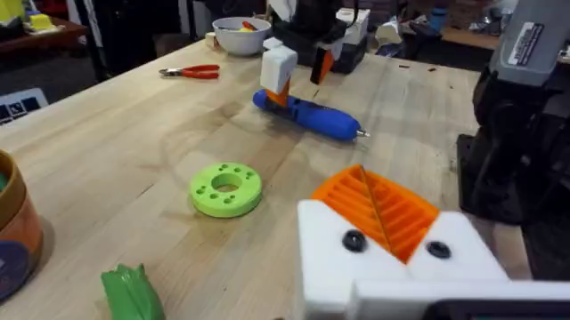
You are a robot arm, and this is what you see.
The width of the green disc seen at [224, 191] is 87 millimetres.
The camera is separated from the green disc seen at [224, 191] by 420 millimetres.
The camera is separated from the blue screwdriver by 530 millimetres.
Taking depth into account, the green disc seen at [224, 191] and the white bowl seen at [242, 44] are 522 millimetres apart.
